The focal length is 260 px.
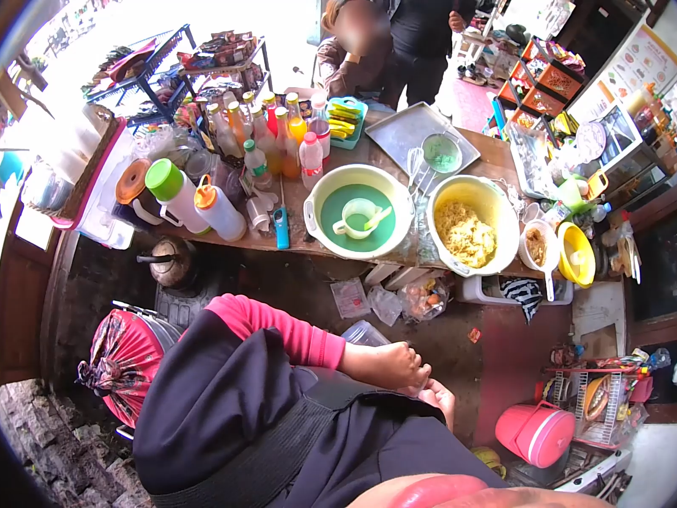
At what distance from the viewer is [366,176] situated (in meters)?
0.706

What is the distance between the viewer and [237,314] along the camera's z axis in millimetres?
302

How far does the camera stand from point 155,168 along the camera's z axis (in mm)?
484

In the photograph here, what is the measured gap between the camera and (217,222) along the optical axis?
62.7cm

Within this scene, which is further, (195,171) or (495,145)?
(495,145)

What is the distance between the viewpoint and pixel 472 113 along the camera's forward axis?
5.743 ft

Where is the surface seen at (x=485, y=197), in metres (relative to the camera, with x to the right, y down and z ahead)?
(0.470, -0.182, 0.729)

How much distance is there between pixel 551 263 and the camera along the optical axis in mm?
660

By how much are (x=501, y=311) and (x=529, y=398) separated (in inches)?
26.69

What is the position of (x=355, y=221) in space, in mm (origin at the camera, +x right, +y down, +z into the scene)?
(44, -87, 701)

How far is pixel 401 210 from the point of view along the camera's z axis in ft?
2.299

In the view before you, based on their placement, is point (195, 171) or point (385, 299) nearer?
point (195, 171)

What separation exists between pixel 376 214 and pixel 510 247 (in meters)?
0.413

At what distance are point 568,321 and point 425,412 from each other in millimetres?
2050

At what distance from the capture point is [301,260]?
54.80 inches

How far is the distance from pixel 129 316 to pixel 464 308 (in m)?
1.568

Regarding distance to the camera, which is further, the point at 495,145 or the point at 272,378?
the point at 495,145

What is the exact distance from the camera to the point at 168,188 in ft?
1.687

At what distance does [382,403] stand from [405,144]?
2.666 feet

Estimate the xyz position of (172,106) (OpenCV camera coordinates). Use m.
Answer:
(-0.525, -0.442, 0.589)

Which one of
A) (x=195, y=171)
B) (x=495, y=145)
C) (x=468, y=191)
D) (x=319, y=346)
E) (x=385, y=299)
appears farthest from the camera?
(x=385, y=299)

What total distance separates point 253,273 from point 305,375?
1182mm

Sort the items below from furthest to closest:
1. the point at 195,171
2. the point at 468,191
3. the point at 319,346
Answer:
the point at 468,191 → the point at 195,171 → the point at 319,346
